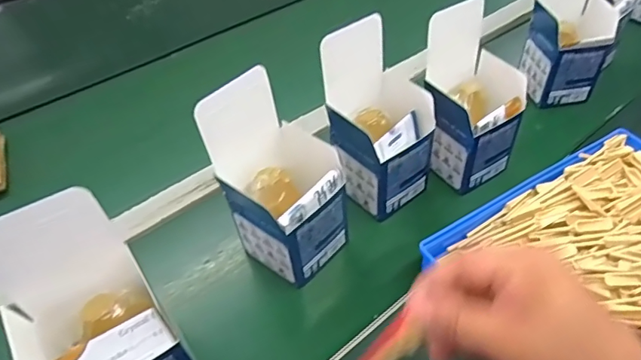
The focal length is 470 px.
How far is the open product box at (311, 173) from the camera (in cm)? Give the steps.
Edges: (240, 75), (316, 273)
True size ≈ 20.5 cm
Apparent size = √((316 − 240)² + (273 − 75)²) = 212 px
Depth = focal length × true size / apparent size = 470 × 20.5 / 212 = 45.4 cm
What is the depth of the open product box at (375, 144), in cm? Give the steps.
Edges: (350, 24), (406, 204)
True size ≈ 20.0 cm
Apparent size = √((406 − 350)² + (204 − 24)²) = 189 px
Depth = focal length × true size / apparent size = 470 × 20.0 / 189 = 49.7 cm
